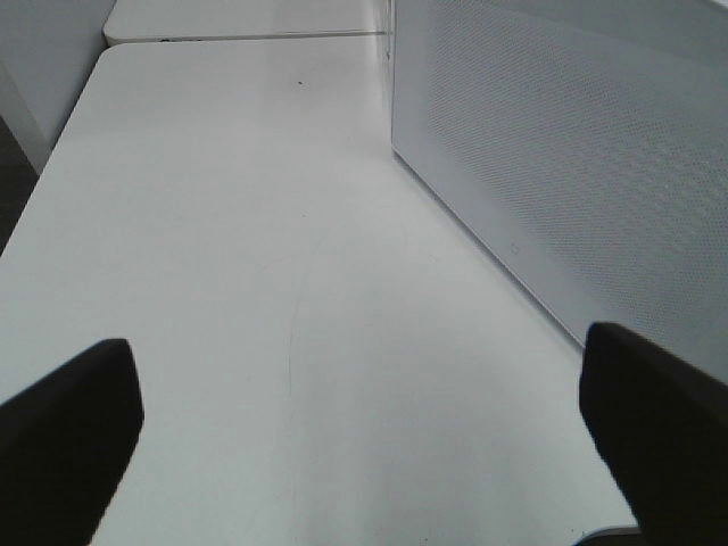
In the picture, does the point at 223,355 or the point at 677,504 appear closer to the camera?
the point at 677,504

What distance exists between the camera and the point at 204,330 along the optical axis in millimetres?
422

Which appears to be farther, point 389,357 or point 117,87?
point 117,87

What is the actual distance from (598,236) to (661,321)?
0.06 m

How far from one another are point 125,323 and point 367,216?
0.21 metres

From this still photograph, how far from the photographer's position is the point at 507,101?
1.202ft

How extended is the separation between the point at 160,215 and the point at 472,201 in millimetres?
273

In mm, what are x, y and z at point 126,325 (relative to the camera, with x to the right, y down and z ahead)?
(-177, 59, 427)

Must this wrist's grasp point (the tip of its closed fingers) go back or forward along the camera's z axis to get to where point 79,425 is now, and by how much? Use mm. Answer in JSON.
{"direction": "back", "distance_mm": 23}

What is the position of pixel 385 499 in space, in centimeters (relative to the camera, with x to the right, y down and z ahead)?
(1.4, 15.2, 34.0)

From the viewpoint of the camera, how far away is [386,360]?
0.40 m

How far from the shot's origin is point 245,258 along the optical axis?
18.39 inches

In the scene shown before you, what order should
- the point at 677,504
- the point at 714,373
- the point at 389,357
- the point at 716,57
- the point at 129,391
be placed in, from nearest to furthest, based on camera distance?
the point at 677,504, the point at 129,391, the point at 716,57, the point at 714,373, the point at 389,357

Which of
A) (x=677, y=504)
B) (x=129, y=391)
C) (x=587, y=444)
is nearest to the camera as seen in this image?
(x=677, y=504)

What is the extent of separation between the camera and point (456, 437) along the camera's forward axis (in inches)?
14.36

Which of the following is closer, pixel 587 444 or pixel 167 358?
pixel 587 444

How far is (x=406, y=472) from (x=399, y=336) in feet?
0.32

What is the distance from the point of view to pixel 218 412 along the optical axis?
1.244 ft

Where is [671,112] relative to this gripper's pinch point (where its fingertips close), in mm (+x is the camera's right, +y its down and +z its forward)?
(145, -95, 144)

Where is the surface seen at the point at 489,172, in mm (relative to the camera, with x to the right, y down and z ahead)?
(94, -56, 415)

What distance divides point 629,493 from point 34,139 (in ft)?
2.03

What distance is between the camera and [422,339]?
413 mm

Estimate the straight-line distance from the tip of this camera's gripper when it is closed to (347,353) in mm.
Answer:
289

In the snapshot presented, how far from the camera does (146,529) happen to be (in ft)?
1.09

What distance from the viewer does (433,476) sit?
34.9 centimetres

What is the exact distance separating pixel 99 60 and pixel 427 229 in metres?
0.46

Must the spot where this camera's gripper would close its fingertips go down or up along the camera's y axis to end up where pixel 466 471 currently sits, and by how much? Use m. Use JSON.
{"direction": "down", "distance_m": 0.107}
